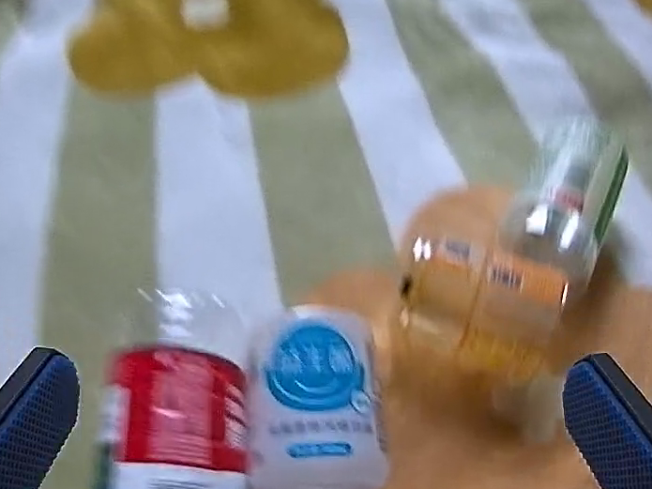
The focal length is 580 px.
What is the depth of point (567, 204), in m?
0.300
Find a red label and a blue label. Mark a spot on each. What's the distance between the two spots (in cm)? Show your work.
Red label: pixel (185, 398), depth ≈ 21.8 cm
Blue label: pixel (315, 373), depth ≈ 22.6 cm
Difference in the image plane ≈ 5.4 cm
Depth difference = 22.6 - 21.8 = 0.8 cm
Distance = √(difference in the image plane² + depth difference²) = √(5.4² + 0.8²) = 5.5 cm
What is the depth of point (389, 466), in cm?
25.8
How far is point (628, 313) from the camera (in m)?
0.310
